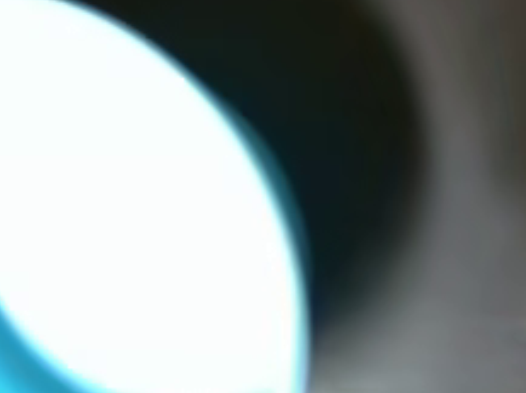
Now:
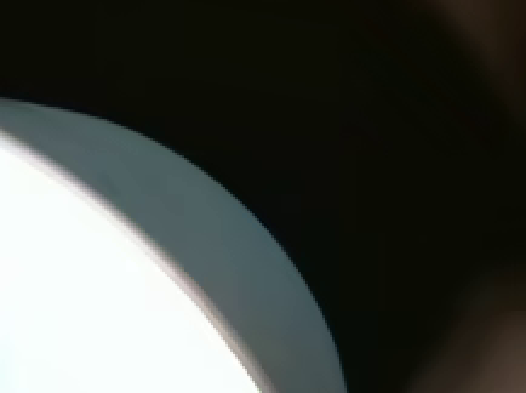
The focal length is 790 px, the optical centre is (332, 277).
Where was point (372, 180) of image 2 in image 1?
[382, 131]
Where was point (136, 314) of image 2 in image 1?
[205, 215]
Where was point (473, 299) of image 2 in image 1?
[443, 220]
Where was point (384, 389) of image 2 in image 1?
[375, 283]
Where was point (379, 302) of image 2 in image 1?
[378, 218]
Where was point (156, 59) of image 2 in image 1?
[243, 37]
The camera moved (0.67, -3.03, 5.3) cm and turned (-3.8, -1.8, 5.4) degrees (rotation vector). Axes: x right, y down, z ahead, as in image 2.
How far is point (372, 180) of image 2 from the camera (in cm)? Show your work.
Match in image 1: (382, 131)
Lens distortion: small
Corrected for the turn = (382, 131) rotated by (3.8, 1.8, -5.4) degrees = (391, 70)
Disparity in y = 70 - 180 = -110 px
Pixels from centre = 70 - 277 = -207 px
Depth = (focal length * move down - pixels from centre * move ahead) / disparity = (790 * (-3.03) - (-207) * 5.3) / (-110) = (-2393.7 - (-1097.1)) / (-110) = -1296.6 / (-110) = 11.8 cm
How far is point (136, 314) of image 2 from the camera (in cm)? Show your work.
Match in image 1: (205, 215)
Lens distortion: small
Corrected for the turn = (205, 215) rotated by (3.8, 1.8, -5.4) degrees = (222, 174)
Disparity in y = 174 - 314 = -140 px
Pixels from centre = 174 - 277 = -103 px
Depth = (focal length * move down - pixels from centre * move ahead) / disparity = (790 * (-3.03) - (-103) * 5.3) / (-140) = (-2393.7 - (-545.9)) / (-140) = -1847.8 / (-140) = 13.2 cm
